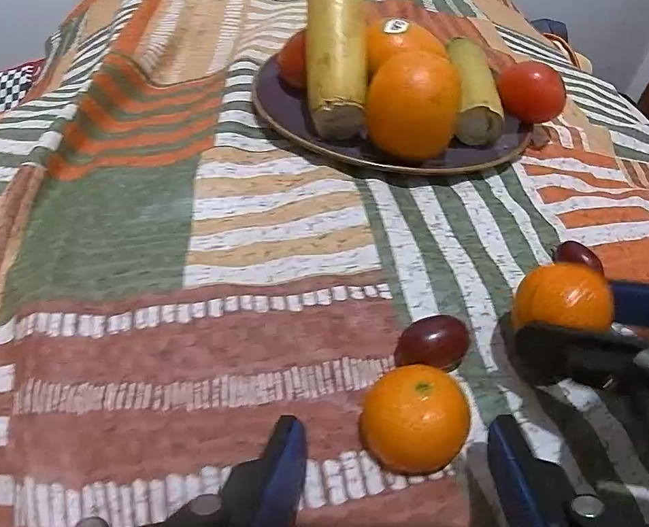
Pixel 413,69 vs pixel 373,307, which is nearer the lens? pixel 373,307
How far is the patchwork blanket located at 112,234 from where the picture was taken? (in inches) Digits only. 7.4
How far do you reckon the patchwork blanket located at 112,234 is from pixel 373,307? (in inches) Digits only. 5.2
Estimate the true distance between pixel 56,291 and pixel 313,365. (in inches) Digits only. 4.8
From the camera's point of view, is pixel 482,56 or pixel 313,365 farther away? pixel 482,56
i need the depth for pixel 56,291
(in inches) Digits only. 6.4
